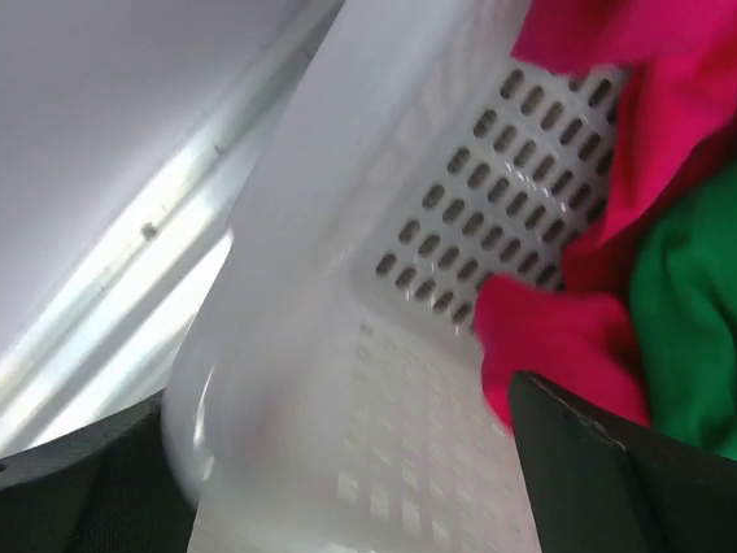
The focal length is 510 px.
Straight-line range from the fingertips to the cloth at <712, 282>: 12 centimeters.
